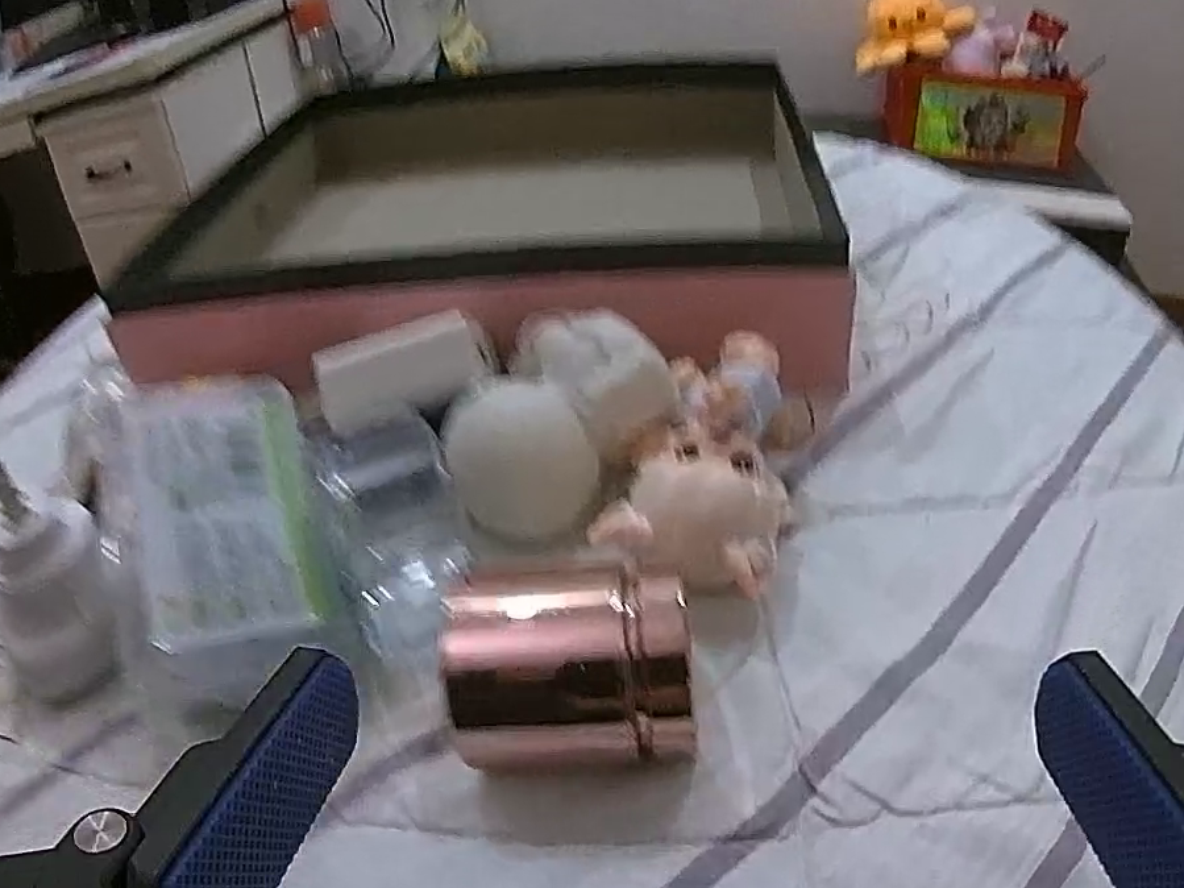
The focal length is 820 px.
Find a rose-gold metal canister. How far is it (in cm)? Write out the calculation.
Position in the image: (569, 666)
Endpoints: (440, 673), (692, 652)
Apparent span = √((692 - 440)² + (673 - 652)²) = 253 px
Physical span ≈ 5.2 cm
Distance = focal length · physical span / apparent span = 820 · 5.2 / 253 = 16.9 cm
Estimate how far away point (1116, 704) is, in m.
0.089
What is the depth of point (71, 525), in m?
0.174
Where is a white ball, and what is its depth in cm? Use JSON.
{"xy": [523, 469], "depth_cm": 21.9}
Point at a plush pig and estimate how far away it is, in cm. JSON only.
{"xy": [709, 506], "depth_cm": 20.5}
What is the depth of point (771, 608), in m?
0.209
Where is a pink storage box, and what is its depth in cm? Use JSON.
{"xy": [497, 223], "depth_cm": 38.2}
